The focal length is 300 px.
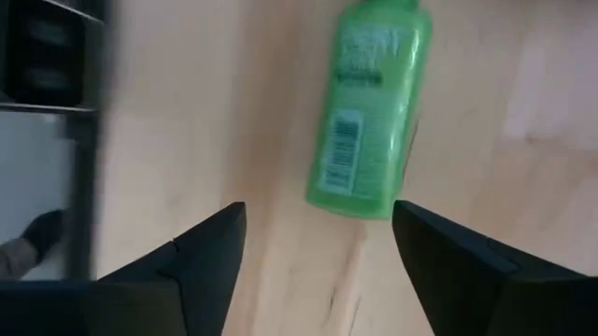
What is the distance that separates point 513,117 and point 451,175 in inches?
1.33

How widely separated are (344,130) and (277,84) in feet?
0.13

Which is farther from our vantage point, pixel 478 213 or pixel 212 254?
pixel 478 213

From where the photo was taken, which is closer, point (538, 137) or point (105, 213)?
point (538, 137)

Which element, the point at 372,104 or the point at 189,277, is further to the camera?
the point at 372,104

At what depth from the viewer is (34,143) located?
154 millimetres

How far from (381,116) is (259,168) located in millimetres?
61

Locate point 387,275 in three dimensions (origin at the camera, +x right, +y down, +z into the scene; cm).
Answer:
(4.2, 5.1, 14.2)

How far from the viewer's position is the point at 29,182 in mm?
158

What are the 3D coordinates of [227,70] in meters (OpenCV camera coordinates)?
(-0.032, -0.044, 0.139)

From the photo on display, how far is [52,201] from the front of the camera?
15.8cm

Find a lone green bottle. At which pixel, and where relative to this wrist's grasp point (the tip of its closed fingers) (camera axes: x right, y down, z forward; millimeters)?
(371,104), offset (17, -42, 3)

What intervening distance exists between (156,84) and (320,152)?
86 millimetres

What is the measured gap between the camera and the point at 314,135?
13.7cm

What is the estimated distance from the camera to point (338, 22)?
0.13 m

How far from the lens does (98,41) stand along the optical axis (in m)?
0.14

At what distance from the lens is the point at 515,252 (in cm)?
6.7

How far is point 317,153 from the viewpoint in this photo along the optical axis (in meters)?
0.12
